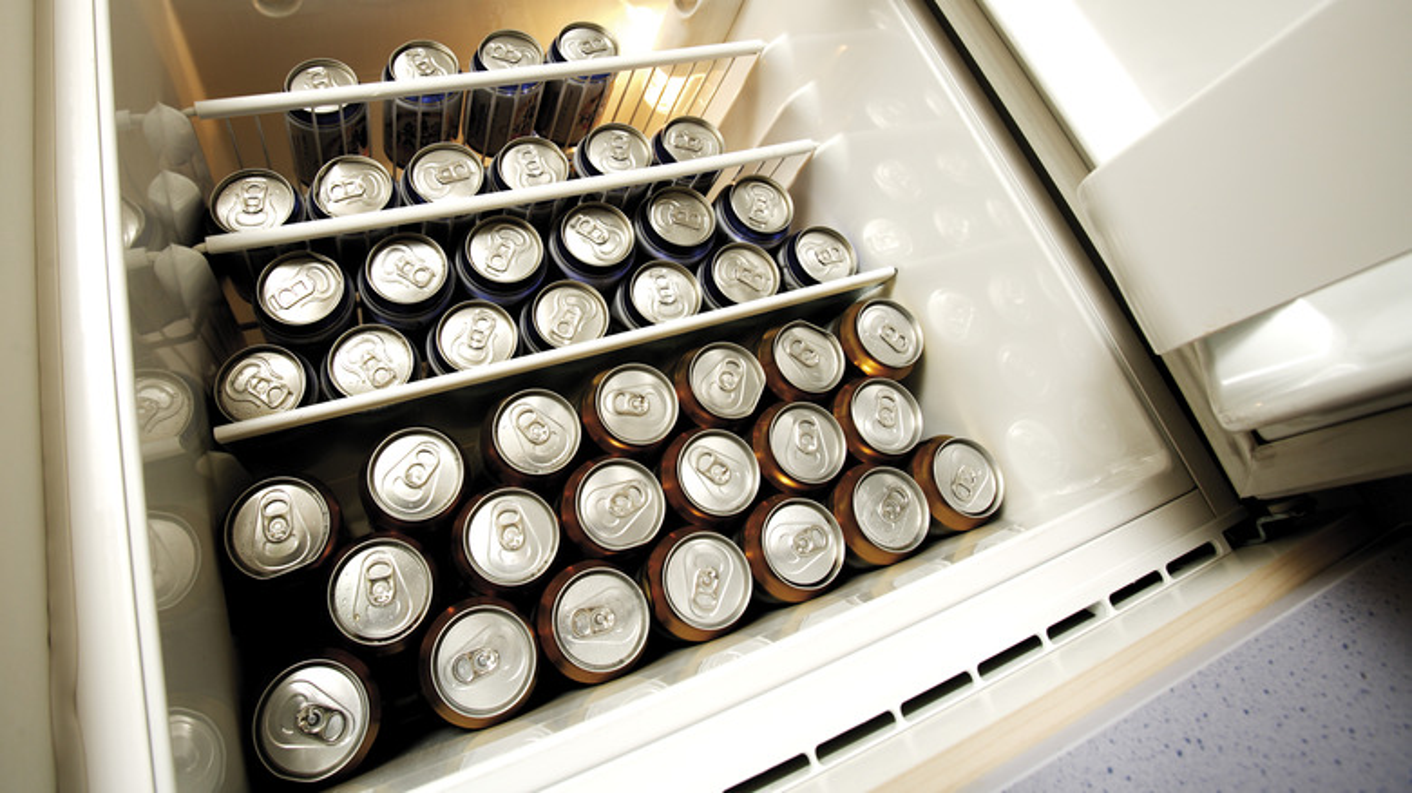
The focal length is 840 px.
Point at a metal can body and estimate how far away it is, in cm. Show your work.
Pixel: (478, 663)
Opposite edges: (460, 726), (495, 600)
Size in pixels = √((495 − 460)² + (726 − 600)²) = 131 px
Real size ≈ 6.5 cm
Depth = focal length × real size ÷ size in pixels = 840 × 6.5 ÷ 131 = 41.7 cm
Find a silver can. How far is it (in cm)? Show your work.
Pixel: (317, 719)
Opposite edges: (267, 768), (366, 670)
Size in pixels = √((366 − 267)² + (768 − 670)²) = 139 px
Real size ≈ 6.4 cm
Depth = focal length × real size ÷ size in pixels = 840 × 6.4 ÷ 139 = 38.7 cm
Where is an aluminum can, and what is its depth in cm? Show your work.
Pixel: (252, 216)
Opposite edges: (238, 294), (263, 169)
Size in pixels = √((263 − 238)² + (294 − 169)²) = 127 px
Real size ≈ 7.2 cm
Depth = focal length × real size ÷ size in pixels = 840 × 7.2 ÷ 127 = 47.6 cm
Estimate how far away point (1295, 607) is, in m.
0.417
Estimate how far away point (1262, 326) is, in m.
0.356
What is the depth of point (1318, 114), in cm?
31.4
